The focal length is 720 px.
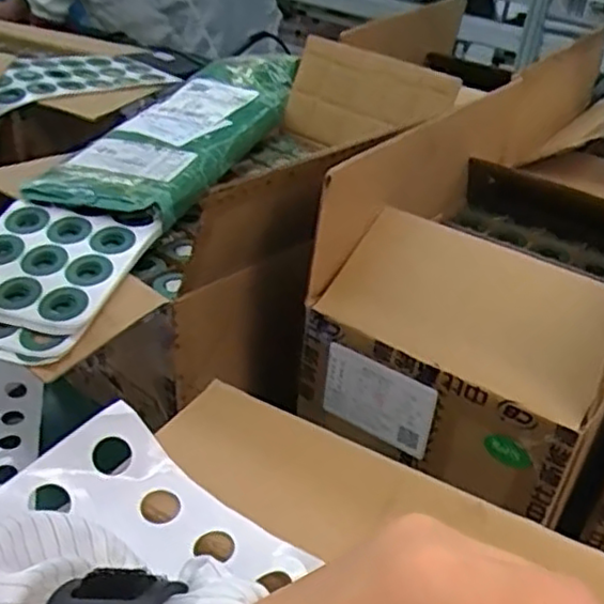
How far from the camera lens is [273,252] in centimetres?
53.5

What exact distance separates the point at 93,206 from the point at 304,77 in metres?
0.301

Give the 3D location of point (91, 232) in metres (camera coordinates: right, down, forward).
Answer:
(-0.150, -0.049, 0.517)

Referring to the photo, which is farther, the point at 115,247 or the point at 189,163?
the point at 189,163

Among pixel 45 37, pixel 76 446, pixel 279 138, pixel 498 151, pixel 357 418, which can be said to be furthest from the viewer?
pixel 45 37

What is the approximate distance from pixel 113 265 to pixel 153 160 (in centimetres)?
13.6

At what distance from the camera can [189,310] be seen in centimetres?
49.5

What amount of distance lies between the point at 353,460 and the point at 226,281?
18.4 centimetres

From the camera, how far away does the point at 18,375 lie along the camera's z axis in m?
0.612

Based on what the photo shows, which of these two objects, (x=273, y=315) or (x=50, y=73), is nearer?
(x=273, y=315)

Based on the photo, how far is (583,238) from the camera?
0.614m

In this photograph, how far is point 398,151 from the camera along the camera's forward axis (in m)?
0.501

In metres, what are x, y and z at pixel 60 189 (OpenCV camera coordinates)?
(-0.179, -0.083, 0.541)

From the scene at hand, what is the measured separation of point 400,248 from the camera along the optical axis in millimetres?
481

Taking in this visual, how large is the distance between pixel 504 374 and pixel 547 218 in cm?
22.0

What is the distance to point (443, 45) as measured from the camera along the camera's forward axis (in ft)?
2.955

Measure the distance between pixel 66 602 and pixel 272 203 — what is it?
0.303 m

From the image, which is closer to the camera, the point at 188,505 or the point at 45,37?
the point at 188,505

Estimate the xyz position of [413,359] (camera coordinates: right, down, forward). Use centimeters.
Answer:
(7.0, 3.6, 45.3)

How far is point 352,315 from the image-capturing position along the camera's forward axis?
1.568ft

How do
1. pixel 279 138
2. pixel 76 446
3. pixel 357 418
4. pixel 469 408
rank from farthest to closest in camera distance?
1. pixel 279 138
2. pixel 357 418
3. pixel 469 408
4. pixel 76 446

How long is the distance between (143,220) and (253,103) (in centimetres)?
26.5

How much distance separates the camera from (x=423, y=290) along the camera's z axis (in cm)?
46.7
